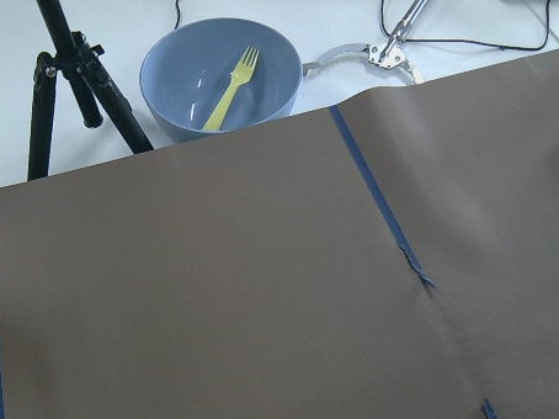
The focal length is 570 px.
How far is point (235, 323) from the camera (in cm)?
52.5
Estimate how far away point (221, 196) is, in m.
0.592
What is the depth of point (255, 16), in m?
0.872
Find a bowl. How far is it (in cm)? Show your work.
Pixel: (185, 70)
Endpoints: (142, 94), (297, 55)
Size in the image = sqrt((297 - 142)**2 + (94 - 55)**2) = 160 px
Physical size ~ 19.5 cm
Depth = focal length * physical size / size in the image = 570 * 19.5 / 160 = 69.5 cm
